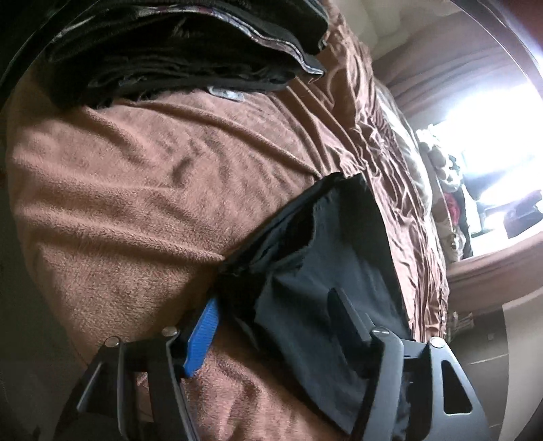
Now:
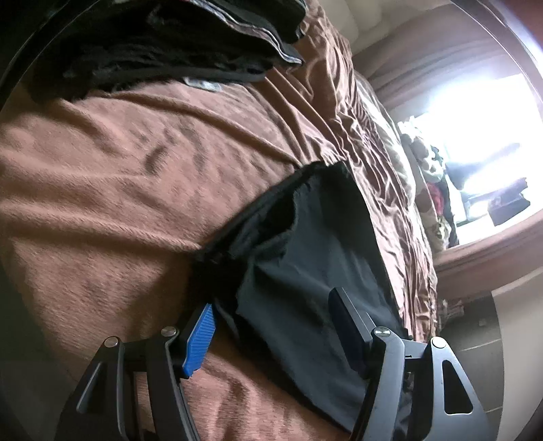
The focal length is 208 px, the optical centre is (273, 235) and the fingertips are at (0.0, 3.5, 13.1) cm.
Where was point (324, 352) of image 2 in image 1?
[334, 361]
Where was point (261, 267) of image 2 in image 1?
[279, 279]
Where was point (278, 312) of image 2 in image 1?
[293, 321]
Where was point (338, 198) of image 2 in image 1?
[355, 210]
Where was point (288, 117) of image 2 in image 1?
[309, 127]
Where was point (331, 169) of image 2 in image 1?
[350, 181]
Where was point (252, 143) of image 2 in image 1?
[274, 155]
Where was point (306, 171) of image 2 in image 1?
[326, 183]
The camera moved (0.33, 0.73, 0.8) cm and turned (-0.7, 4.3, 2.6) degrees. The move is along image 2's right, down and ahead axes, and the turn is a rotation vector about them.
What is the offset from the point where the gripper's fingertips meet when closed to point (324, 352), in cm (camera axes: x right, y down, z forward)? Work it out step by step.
Match in image 1: (334, 361)
Lens distortion: too large to triangulate
Depth by eye ≈ 15.3 cm
Right of the camera ≈ 4.4 cm
Down from the camera ≈ 10.0 cm
From the fingertips = (right, down, depth) − fingertips = (4.4, 10.0, 15.3) − (0.0, 3.5, 13.1) = (4.4, 6.5, 2.2) cm
Between the fingers? no
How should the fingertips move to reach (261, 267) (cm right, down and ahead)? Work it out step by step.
Match in image 1: (279, 279)
Lens distortion: small
With the camera's turn undone = (279, 279) rotated by (0.7, -4.3, -2.6) degrees = (265, 276)
Disparity in y = 276 − 267 = 9 px, too small to triangulate
Depth by eye ≈ 13.8 cm
Right of the camera = (x − centre x) × depth / focal length = (261 − 273) × 13.8 / 208 = -0.8 cm
Down from the camera = (y − centre y) × depth / focal length = (267 − 235) × 13.8 / 208 = 2.1 cm
From the fingertips = (right, down, depth) − fingertips = (-0.8, 2.1, 13.8) − (0.0, 3.5, 13.1) = (-0.8, -1.4, 0.7) cm
Between the fingers? maybe
